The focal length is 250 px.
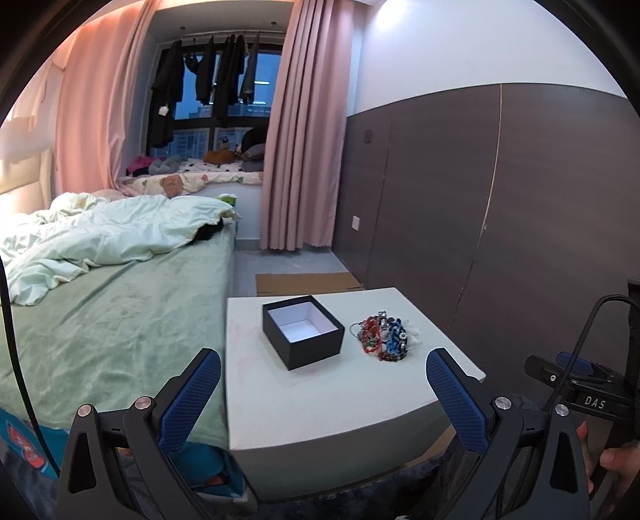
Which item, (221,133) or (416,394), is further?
(221,133)

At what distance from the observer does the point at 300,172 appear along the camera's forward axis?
1.713 meters

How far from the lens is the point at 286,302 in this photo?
46.0 cm

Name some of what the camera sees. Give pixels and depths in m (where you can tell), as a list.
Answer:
- open black box (303, 336)
- dark panelled wall (520, 207): 0.552 m
- white table (320, 400): 0.326 m
- green sheet (112, 328): 0.362 m

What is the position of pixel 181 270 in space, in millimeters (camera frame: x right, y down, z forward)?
(-413, -23, 639)

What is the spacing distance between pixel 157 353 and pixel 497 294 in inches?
36.51

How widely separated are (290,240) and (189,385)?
6.208 feet

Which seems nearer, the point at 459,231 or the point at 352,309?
the point at 352,309

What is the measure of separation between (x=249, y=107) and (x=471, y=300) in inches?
108.70

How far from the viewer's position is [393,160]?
1209 millimetres

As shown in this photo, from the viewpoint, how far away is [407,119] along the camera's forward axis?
1.031 m

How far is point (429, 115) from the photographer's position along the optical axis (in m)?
0.878

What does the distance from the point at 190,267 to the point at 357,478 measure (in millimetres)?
727

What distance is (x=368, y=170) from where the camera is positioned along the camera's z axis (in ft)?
4.851

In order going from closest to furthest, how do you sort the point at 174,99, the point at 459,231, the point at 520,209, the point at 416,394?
the point at 416,394 < the point at 520,209 < the point at 459,231 < the point at 174,99

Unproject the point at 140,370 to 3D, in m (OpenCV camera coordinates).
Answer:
(-0.300, 0.152, 0.303)

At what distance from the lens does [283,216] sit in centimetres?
182.8

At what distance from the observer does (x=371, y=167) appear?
144.4 cm
